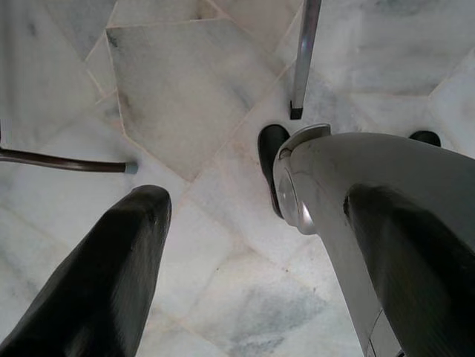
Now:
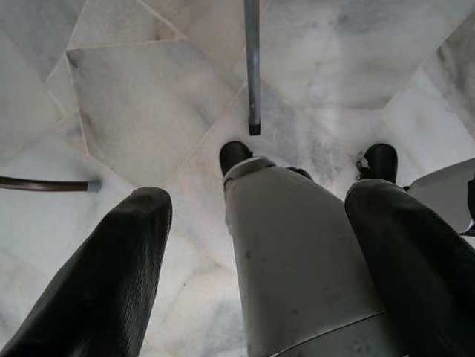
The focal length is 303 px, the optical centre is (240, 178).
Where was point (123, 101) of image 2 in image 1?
[162, 82]
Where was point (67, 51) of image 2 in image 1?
[107, 30]
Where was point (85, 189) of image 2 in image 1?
[123, 170]
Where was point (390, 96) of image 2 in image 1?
[436, 82]
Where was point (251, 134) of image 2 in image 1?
[291, 118]
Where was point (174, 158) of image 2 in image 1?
[211, 141]
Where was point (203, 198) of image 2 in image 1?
[240, 182]
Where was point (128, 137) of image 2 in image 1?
[165, 118]
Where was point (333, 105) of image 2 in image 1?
[376, 91]
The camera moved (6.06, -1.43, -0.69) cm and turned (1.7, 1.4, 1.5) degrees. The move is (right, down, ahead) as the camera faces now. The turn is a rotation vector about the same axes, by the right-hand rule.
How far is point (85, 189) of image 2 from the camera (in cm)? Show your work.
In image 1: (123, 170)
Lens distortion: small
Without the rotation = (123, 170) rotated by (-1.7, -1.4, -1.5) degrees = (114, 182)
Disparity in x = 114 - 85 = 29 px
Pixels from centre = 114 - 240 = -126 px
Depth = (focal length × move right - pixels from centre × move ahead) / disparity = (303 × 6.06 - (-126) × (-0.69)) / 29 = (1836.18 - 86.94) / 29 = 1749.24 / 29 = 60.3 cm
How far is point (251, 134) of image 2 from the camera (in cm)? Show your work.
In image 1: (291, 118)
Lens distortion: small
Without the rotation = (291, 118) rotated by (-1.7, -1.4, -1.5) degrees = (282, 126)
Disparity in x = 282 - 251 = 31 px
Pixels from centre = 282 - 240 = 42 px
Depth = (focal length × move right - pixels from centre × move ahead) / disparity = (303 × 6.06 - 42 × (-0.69)) / 31 = (1836.18 - (-28.98)) / 31 = 1865.16 / 31 = 60.2 cm
